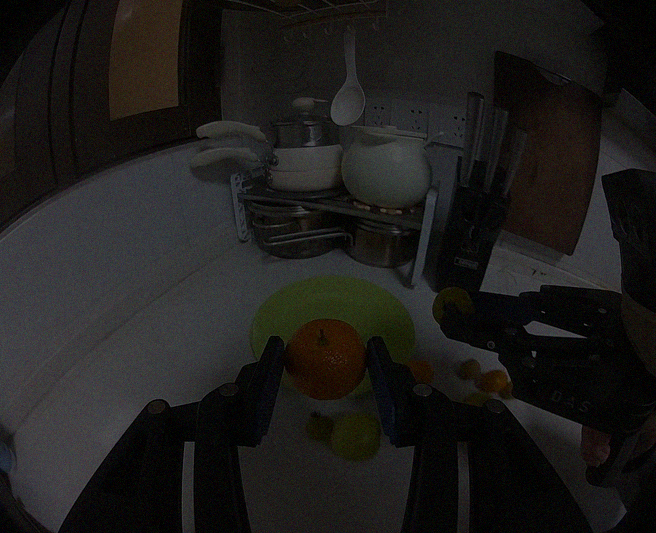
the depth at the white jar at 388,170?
Depth: 33.9 cm.
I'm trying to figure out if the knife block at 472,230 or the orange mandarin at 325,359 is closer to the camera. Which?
the orange mandarin
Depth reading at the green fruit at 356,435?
Around 18.8 cm.
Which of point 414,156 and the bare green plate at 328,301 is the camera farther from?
The bare green plate at 328,301 is more distant.
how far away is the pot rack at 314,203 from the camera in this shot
I'd estimate 42.3 cm.
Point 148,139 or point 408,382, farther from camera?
Point 148,139 is deeper.
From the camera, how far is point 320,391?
Roughly 10.5 cm.
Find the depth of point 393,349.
30.8 cm, roughly.
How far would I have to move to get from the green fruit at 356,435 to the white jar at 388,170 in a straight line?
The distance is about 33.6 cm.
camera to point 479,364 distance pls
It's about 26.7 cm away.
